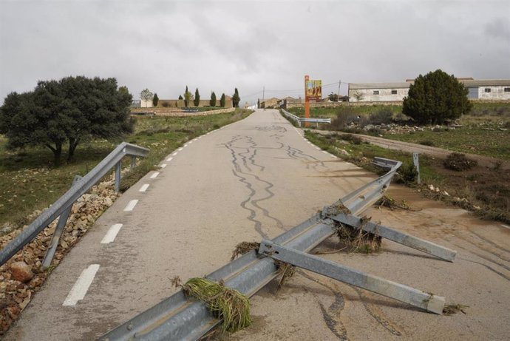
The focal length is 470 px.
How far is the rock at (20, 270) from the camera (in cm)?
517.6
